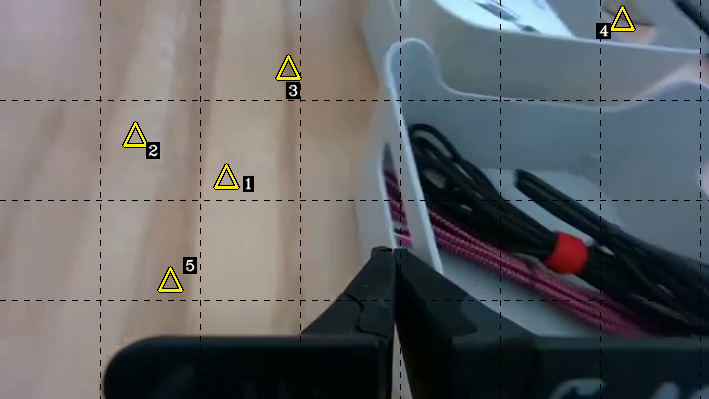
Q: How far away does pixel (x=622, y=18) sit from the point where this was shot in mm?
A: about 405 mm
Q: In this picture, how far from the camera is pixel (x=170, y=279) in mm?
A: about 152 mm
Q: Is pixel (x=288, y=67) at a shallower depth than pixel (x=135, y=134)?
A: no
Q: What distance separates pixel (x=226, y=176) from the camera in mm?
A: about 184 mm
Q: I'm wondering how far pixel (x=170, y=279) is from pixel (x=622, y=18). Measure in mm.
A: about 516 mm
